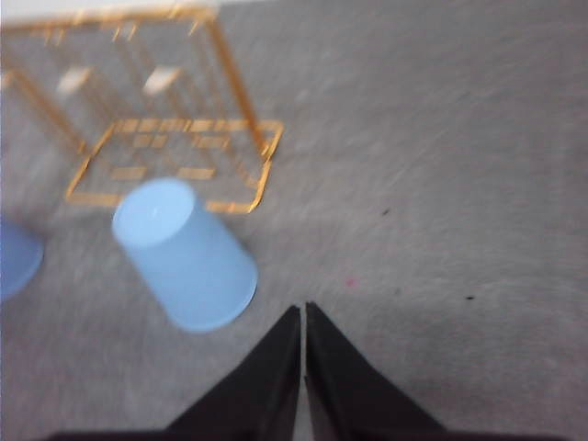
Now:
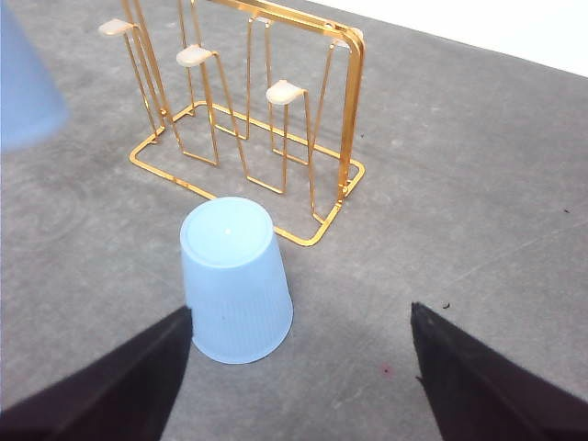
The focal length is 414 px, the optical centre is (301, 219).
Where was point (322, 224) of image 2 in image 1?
[258, 187]
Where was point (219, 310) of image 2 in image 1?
[178, 281]
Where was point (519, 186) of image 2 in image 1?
[420, 90]
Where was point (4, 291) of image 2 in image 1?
out of view
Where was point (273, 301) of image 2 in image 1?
[226, 258]
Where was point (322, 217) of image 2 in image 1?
[256, 181]
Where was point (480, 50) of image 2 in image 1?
out of view
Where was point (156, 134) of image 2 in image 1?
[84, 168]
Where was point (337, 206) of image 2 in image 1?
[266, 167]
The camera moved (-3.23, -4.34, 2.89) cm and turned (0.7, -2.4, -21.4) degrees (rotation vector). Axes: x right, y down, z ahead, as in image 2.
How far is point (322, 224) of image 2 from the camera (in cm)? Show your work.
Same point in image 1: (258, 187)
Lens distortion: small
With the camera's turn undone = (258, 187) rotated by (-0.7, 2.4, 21.4) degrees = (289, 182)
Shift in y = 182 - 224 = -42 px
Pixels from centre = 182 - 219 = -37 px
Depth = (focal length * move down - pixels from centre * move ahead) / shift = (414 * (-4.34) - (-37) * 2.89) / (-42) = (-1796.76 - (-106.93)) / (-42) = -1689.83 / (-42) = 40.2 cm
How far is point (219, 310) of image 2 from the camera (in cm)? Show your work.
Same point in image 1: (178, 281)
Lens distortion: small
With the camera's turn undone = (178, 281) rotated by (-0.7, 2.4, 21.4) degrees = (181, 240)
Shift in y = 240 - 310 = -70 px
Pixels from centre = 240 - 219 = 21 px
Depth = (focal length * move down - pixels from centre * move ahead) / shift = (414 * (-4.34) - 21 * 2.89) / (-70) = (-1796.76 - 60.69) / (-70) = -1857.45 / (-70) = 26.5 cm
